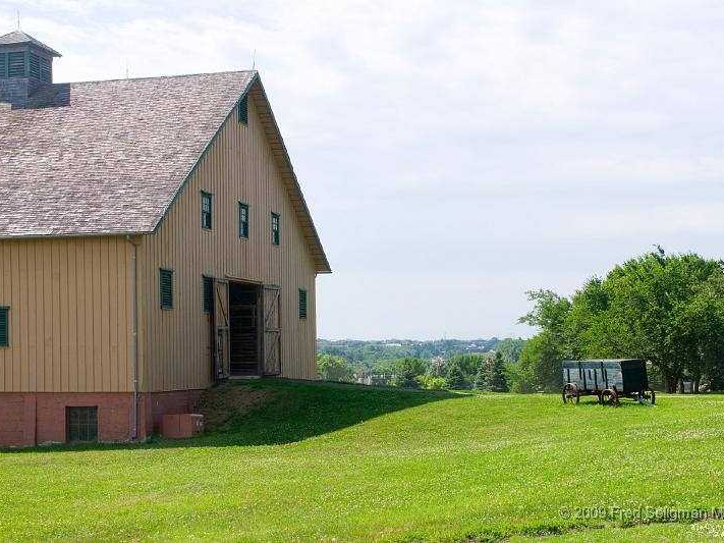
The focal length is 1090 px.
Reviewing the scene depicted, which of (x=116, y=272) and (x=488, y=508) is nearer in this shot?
(x=488, y=508)

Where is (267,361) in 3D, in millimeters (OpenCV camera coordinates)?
(-3638, 3442, 41642)

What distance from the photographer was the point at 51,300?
110 feet

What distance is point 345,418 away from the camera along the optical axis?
3328cm

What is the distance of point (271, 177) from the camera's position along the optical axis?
43579 mm

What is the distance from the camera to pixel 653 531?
631 inches

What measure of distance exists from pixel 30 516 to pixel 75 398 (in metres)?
14.3

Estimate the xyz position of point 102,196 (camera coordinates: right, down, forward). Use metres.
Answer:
(-8.18, -2.37, 34.08)

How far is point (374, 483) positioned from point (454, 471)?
176 centimetres

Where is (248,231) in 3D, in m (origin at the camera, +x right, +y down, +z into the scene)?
(-4.30, -1.51, 41.23)

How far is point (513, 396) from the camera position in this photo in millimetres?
37387

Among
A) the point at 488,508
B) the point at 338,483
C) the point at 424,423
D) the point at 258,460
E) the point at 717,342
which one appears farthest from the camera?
the point at 717,342

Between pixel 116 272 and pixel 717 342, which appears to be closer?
pixel 116 272

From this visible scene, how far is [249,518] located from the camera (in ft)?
60.0

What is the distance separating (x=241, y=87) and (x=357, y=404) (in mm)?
12702

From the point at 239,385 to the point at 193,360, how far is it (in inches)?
75.5

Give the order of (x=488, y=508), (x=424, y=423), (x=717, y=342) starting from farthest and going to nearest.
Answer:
(x=717, y=342) → (x=424, y=423) → (x=488, y=508)

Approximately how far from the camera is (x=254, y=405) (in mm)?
35362

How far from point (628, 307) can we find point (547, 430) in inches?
1421

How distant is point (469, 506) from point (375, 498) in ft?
7.01

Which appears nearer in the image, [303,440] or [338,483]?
[338,483]

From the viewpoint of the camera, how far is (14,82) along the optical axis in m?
41.4

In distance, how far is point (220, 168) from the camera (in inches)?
1513
